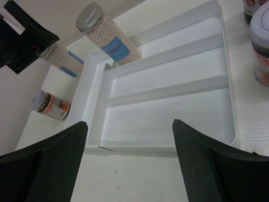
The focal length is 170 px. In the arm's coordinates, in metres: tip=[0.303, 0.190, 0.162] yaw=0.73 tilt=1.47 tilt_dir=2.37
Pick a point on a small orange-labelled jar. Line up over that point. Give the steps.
Small orange-labelled jar: pixel (50, 104)
Going straight down, the gripper lands at: (187, 156)
Gap right in the image ≈ -0.329 m
Gap up in the image ≈ 0.179 m
Image right, in the arm's axes = (cos(yaw), sin(yaw)) = (cos(0.73), sin(0.73)) = (0.745, 0.667)
Image up, in the arm's axes = (-sin(yaw), cos(yaw)) = (-0.667, 0.745)
Move = gap right * image right + gap up * image up = -0.329 * (0.745, 0.667) + 0.179 * (-0.667, 0.745) = (-0.364, -0.086) m
Target = tip + move = (0.303, 0.190) + (-0.364, -0.086) = (-0.061, 0.104) m
Distance to move = sqrt((-0.364)^2 + (-0.086)^2) = 0.374 m
Already lined up (within 0.02 m)? 0.374 >= 0.02, so no
